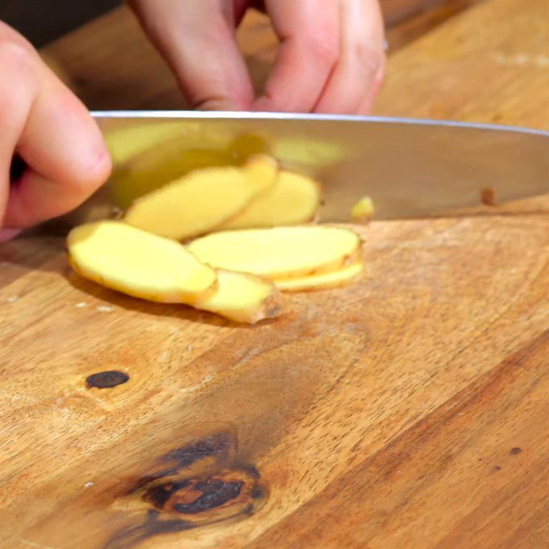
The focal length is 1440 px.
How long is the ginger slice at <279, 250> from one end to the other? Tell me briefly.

Maybe 0.050 metres.

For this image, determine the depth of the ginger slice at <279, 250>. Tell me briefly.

Its depth is about 0.428 metres.

